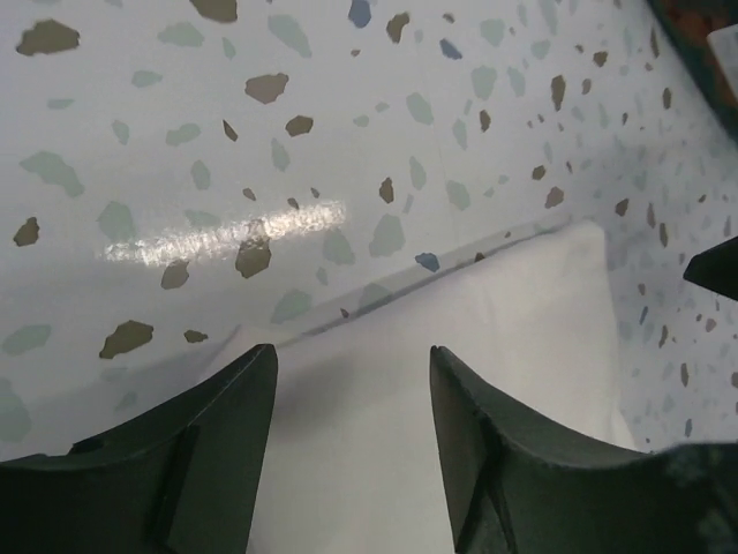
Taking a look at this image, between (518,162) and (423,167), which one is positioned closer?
(423,167)

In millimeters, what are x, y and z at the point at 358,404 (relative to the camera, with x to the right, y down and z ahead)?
(-9, 58, 212)

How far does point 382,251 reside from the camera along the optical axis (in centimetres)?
22.2

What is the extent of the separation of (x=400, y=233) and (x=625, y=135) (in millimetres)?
221

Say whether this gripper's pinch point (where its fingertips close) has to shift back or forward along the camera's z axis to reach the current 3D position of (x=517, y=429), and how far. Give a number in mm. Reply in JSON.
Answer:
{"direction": "back", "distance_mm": 69}

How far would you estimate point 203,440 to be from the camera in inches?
3.26

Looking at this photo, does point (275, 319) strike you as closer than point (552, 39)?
Yes

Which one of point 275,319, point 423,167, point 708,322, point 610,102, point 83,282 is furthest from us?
point 708,322

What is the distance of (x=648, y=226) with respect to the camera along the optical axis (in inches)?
13.68

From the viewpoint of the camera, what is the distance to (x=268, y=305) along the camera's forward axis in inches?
7.55

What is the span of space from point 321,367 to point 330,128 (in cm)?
11.0

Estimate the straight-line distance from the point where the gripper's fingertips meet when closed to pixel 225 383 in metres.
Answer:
0.050

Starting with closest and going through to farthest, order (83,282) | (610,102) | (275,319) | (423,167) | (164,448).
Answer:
(164,448), (83,282), (275,319), (423,167), (610,102)

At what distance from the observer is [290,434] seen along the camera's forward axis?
19.3 cm

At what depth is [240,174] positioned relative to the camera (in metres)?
0.186

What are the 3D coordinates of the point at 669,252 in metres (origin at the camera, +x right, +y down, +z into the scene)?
(0.239, -0.023, 0.362)

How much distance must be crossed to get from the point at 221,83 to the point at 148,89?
28 mm

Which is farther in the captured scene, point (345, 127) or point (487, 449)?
point (345, 127)

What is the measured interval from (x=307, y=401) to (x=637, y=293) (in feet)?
0.888

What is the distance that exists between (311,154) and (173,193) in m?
0.062

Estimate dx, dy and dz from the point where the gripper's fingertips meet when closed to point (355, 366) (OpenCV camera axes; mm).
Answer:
(-2, 16, 64)

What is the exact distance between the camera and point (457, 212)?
0.810ft

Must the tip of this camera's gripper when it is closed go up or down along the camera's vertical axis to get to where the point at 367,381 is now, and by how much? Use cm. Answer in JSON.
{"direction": "down", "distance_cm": 2.4}

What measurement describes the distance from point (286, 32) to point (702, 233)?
0.387m

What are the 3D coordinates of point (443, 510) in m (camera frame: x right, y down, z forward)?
(0.034, 0.118, 0.230)

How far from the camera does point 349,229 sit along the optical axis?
8.37 inches

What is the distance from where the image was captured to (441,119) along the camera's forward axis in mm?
242
